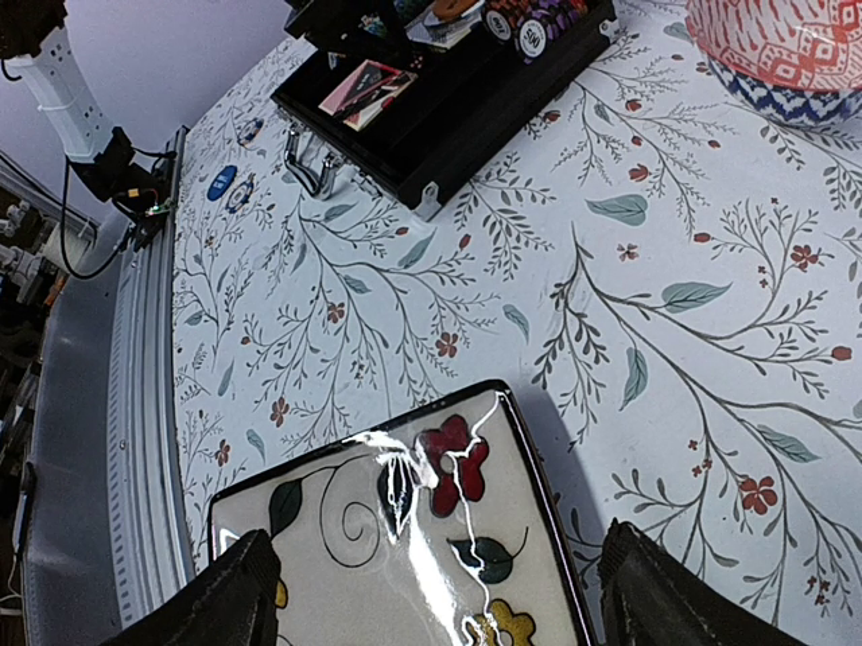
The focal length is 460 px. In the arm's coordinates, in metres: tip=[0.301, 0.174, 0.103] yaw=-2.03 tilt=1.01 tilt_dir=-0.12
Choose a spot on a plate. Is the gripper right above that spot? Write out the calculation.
Plate: at (418, 534)
Where the gripper would land: (541, 544)
Gap right in the picture ~ -0.059 m
Gap up in the picture ~ 0.007 m
Picture right, in the arm's axes = (cos(yaw), sin(yaw)) = (cos(-2.03), sin(-2.03)) = (-0.443, -0.896)
Picture up, in the arm's axes = (-sin(yaw), cos(yaw)) = (0.896, -0.443)
Move = gap right * picture right + gap up * picture up = -0.059 * (-0.443, -0.896) + 0.007 * (0.896, -0.443) = (0.032, 0.050) m
New position = tip + move = (0.301, 0.174) + (0.032, 0.050) = (0.333, 0.224) m
Distance to move = sqrt(0.032**2 + 0.050**2) = 0.059 m
Lined up (within 0.02 m)? 0.059 >= 0.02, so no
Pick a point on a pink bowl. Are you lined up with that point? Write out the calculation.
Pink bowl: at (788, 43)
Where the gripper would land: (541, 544)
Gap right in the picture ~ 0.196 m
Gap up in the picture ~ 0.226 m
Picture right, in the arm's axes = (cos(yaw), sin(yaw)) = (cos(-2.03), sin(-2.03)) = (-0.443, -0.896)
Picture up, in the arm's axes = (-sin(yaw), cos(yaw)) = (0.896, -0.443)
Move = gap right * picture right + gap up * picture up = 0.196 * (-0.443, -0.896) + 0.226 * (0.896, -0.443) = (0.116, -0.276) m
New position = tip + move = (0.301, 0.174) + (0.116, -0.276) = (0.417, -0.102) m
Distance to move = sqrt(0.116**2 + (-0.276)**2) = 0.299 m
Lined up (within 0.02 m)? 0.299 >= 0.02, so no
